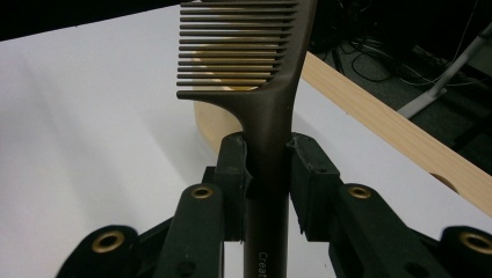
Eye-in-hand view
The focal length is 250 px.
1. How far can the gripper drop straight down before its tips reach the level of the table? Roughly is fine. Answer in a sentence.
The tips are 15cm up.
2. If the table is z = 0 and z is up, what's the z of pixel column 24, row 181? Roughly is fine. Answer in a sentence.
It's 0cm up.
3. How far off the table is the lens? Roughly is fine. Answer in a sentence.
It's 24cm up.
